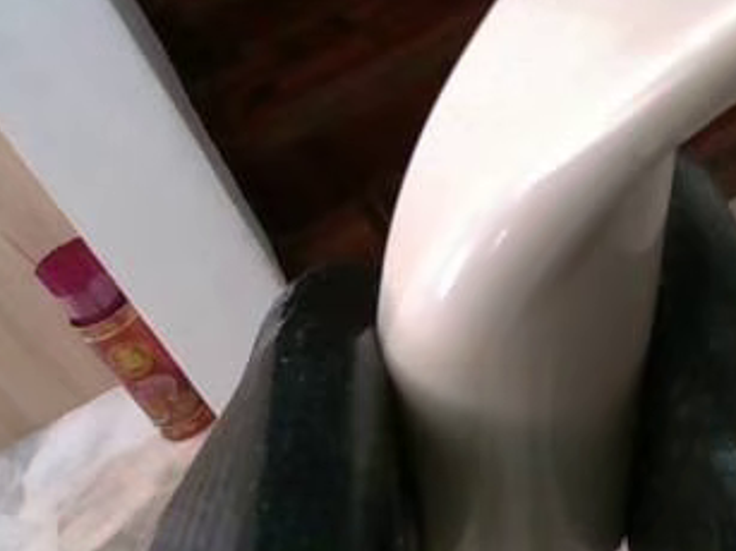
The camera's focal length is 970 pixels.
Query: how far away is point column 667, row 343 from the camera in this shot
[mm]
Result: around 70mm
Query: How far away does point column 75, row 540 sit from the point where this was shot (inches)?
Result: around 49.0in
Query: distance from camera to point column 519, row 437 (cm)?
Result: around 6.9cm
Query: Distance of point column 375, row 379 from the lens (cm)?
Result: around 7.2cm
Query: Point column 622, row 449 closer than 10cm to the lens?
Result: yes
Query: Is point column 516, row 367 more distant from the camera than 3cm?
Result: yes
